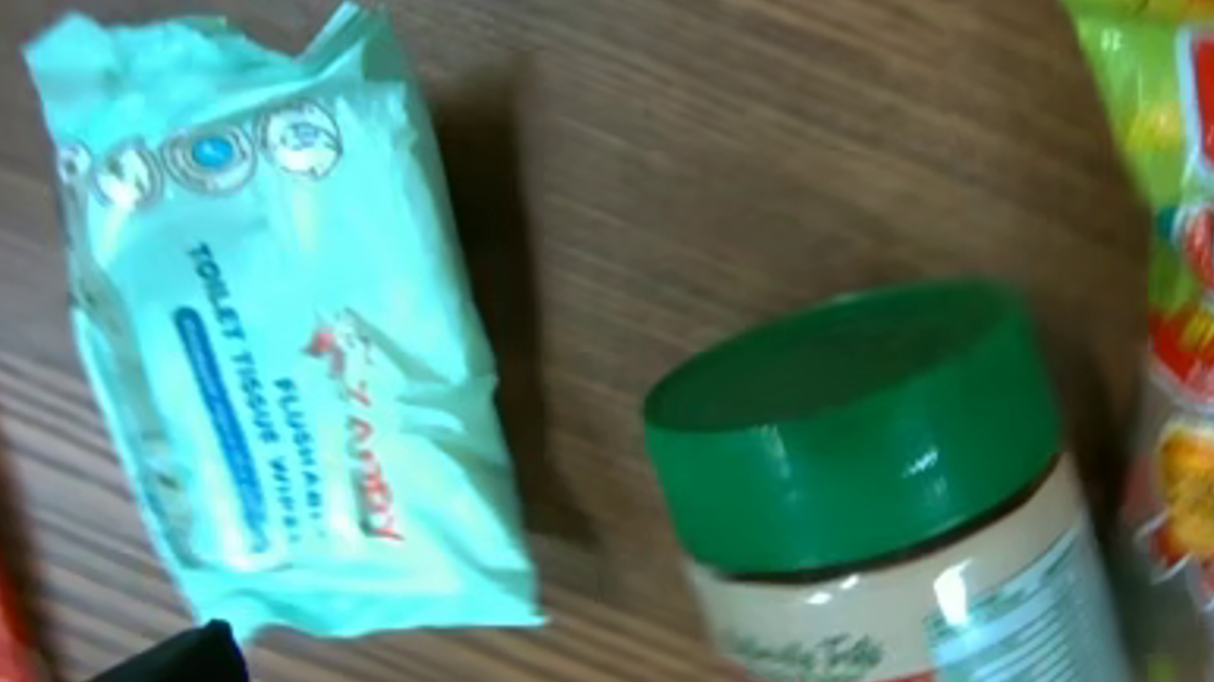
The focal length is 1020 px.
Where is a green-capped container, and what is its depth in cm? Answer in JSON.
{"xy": [853, 429], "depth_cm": 14.2}
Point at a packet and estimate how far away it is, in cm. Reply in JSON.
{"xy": [281, 341], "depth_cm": 18.6}
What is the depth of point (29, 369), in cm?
21.8
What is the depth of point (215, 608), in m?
0.206
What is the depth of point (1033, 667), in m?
0.149
